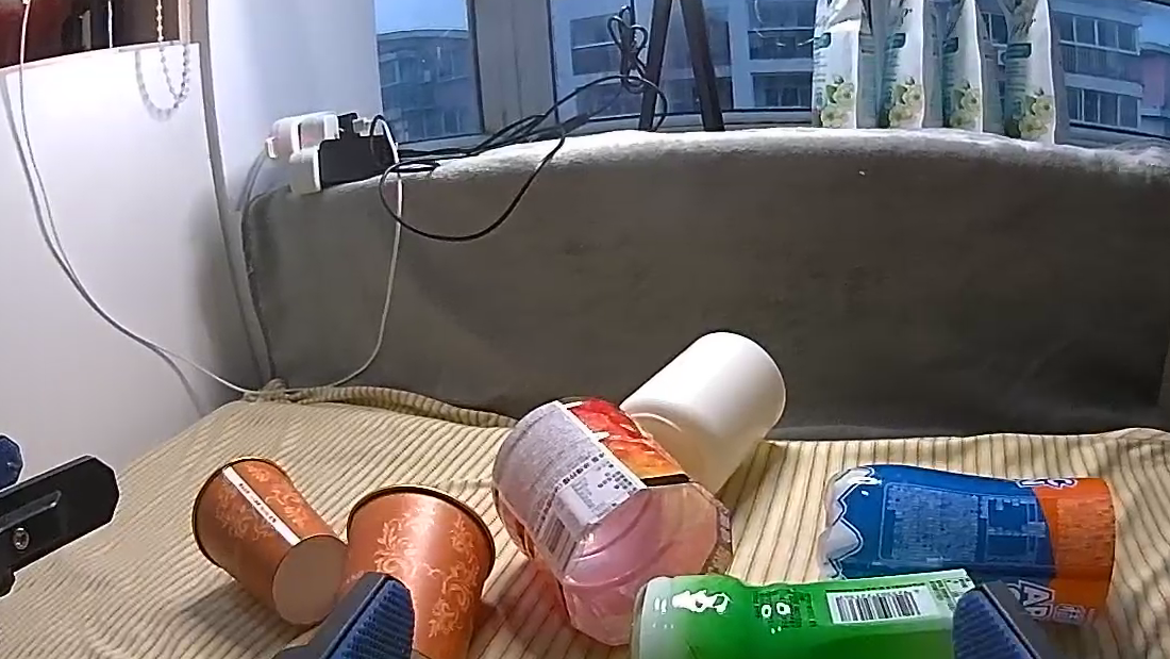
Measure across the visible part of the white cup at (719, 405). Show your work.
Actual span ≈ 6.7 cm
Edges: (673, 360), (756, 442)
Apparent span = √((756 - 673)² + (442 - 360)²) = 117 px
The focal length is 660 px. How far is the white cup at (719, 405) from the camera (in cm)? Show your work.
Depth = focal length · actual span / apparent span = 660 · 6.7 / 117 = 37.8 cm
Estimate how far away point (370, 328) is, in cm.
54.6
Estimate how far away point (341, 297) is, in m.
0.55
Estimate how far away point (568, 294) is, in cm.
48.7
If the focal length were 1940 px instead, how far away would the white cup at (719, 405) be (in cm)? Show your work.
Depth = focal length · actual span / apparent span = 1940 · 6.7 / 117 = 111.1 cm
